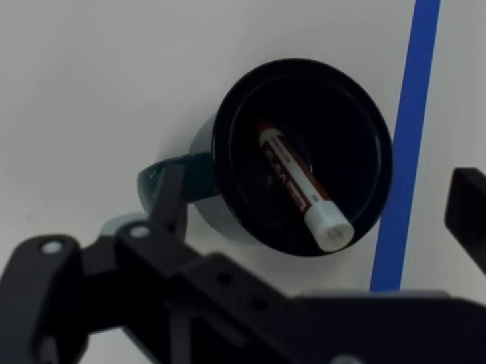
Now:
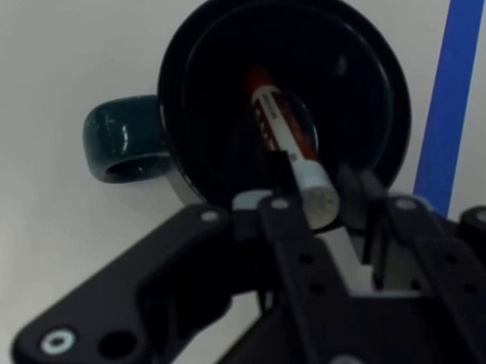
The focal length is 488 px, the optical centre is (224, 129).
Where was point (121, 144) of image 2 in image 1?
[176, 191]
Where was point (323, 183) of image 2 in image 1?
[343, 220]
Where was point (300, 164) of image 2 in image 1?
[321, 204]
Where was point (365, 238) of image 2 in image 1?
on the gripper
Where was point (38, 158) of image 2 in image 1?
[85, 191]
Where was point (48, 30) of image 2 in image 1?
[84, 79]
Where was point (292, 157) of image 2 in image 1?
[314, 198]
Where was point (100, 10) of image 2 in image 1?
[126, 59]
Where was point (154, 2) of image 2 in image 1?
[172, 51]
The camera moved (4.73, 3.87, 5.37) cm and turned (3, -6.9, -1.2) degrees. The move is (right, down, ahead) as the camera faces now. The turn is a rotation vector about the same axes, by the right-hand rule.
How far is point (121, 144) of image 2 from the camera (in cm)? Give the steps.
Match in image 1: (176, 191)
Lens distortion: small
With the camera's turn undone = (176, 191) rotated by (-3, 6.9, 1.2) degrees = (233, 216)
Shift in x = 233 - 121 = 112 px
Pixels from centre = 233 - 224 = 9 px
Depth = (focal length * move right - pixels from centre * move ahead) / shift = (488 * 4.73 - 9 * 5.37) / 112 = (2308.24 - 48.33) / 112 = 2259.91 / 112 = 20.2 cm
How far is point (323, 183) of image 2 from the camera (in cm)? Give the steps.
Match in image 1: (343, 220)
Lens distortion: small
With the camera's turn undone = (343, 220) rotated by (-3, 6.9, 1.2) degrees = (407, 254)
Shift in x = 407 - 323 = 84 px
Pixels from centre = 407 - 224 = 183 px
Depth = (focal length * move right - pixels from centre * move ahead) / shift = (488 * 4.73 - 183 * 5.37) / 84 = (2308.24 - 982.71) / 84 = 1325.53 / 84 = 15.8 cm
